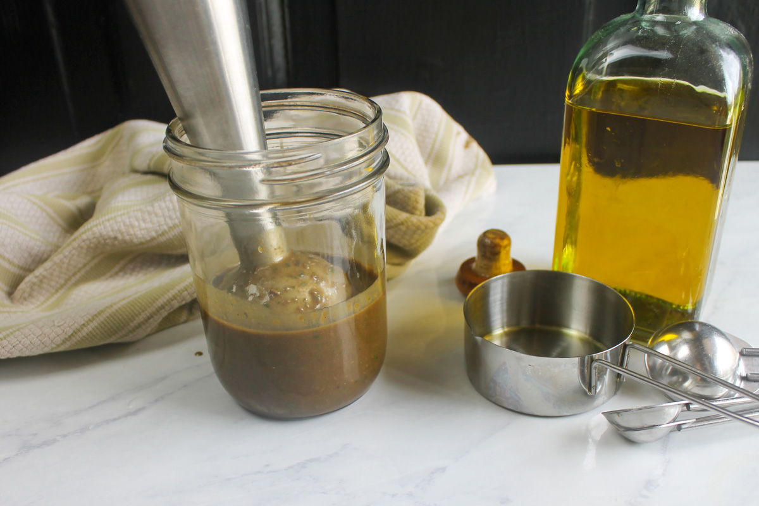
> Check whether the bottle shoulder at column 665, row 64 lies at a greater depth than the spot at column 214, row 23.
yes
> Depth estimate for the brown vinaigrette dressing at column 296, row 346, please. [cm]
34.7 cm
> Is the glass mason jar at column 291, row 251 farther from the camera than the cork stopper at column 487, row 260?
no
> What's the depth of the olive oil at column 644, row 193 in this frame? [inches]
15.6 in
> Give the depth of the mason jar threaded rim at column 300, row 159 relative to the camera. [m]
0.322 m
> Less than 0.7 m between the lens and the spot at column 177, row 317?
yes
